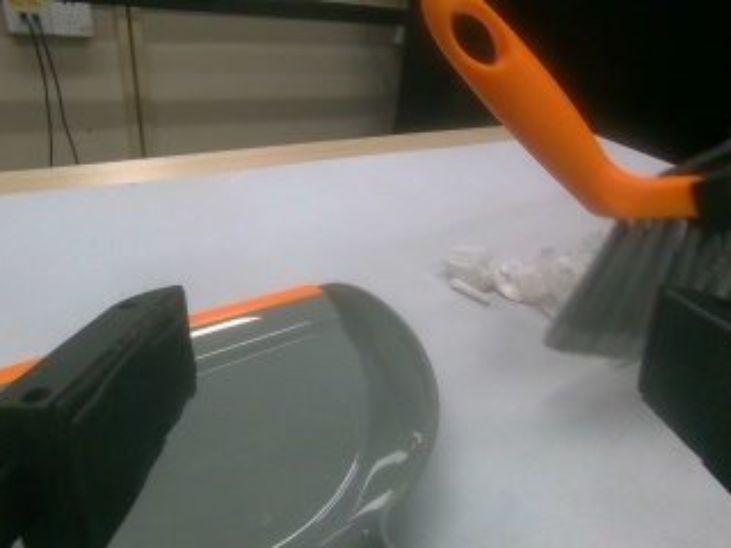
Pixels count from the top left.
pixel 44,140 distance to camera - 1.23m
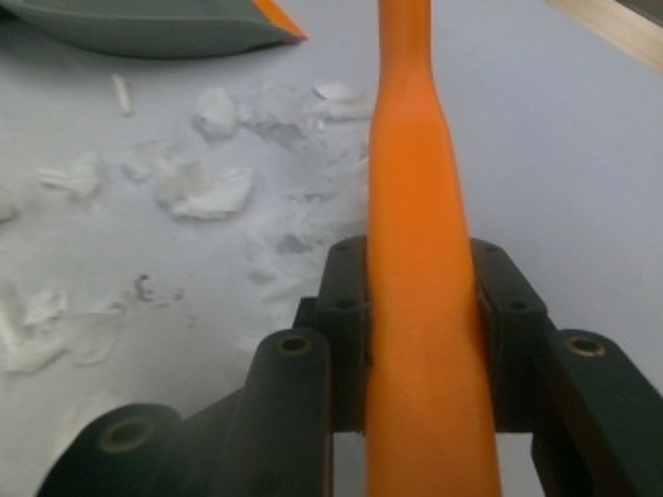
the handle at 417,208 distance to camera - 0.08m
